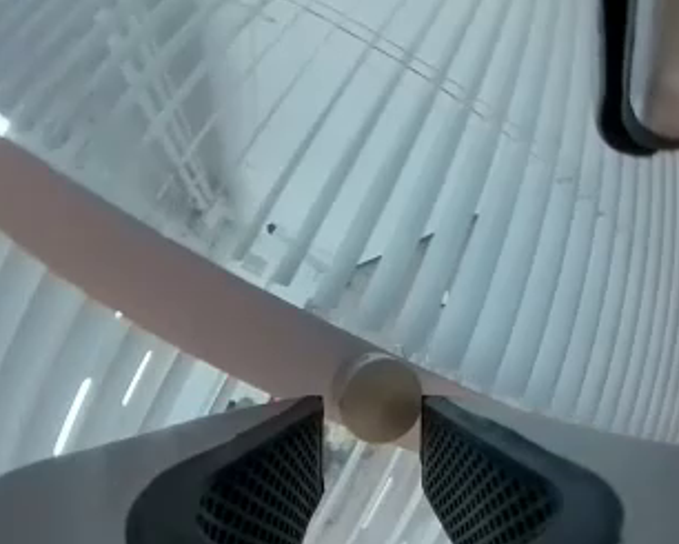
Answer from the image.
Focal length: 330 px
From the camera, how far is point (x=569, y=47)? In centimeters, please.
25.9 centimeters
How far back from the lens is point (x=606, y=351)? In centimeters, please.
22.3 centimeters
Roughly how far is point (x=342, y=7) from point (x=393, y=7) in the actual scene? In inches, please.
1.7 inches
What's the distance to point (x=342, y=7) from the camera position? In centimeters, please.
21.2 centimeters
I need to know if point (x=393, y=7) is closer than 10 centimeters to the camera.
no
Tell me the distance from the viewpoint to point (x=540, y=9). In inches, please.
10.2 inches
